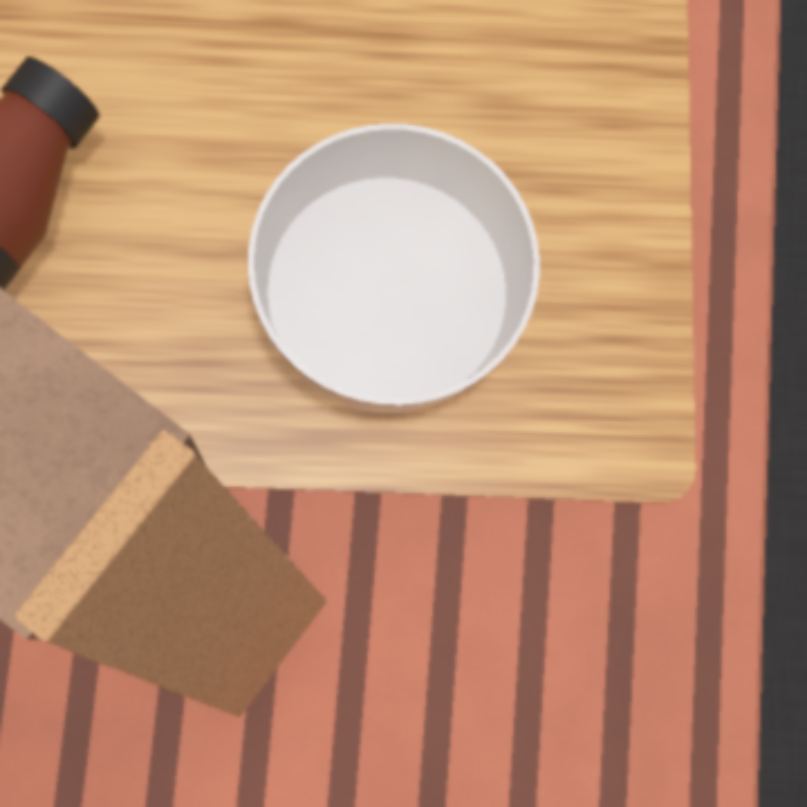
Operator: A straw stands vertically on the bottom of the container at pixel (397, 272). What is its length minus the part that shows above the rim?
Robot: About 3 cm
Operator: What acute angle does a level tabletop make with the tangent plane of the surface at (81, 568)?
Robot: About 11 deg
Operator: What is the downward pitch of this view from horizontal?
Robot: About 78 deg
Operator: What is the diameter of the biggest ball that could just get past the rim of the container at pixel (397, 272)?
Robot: About 9 cm
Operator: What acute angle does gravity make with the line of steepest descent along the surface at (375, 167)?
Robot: About 9 deg
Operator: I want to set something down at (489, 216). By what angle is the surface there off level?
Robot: About 81 deg
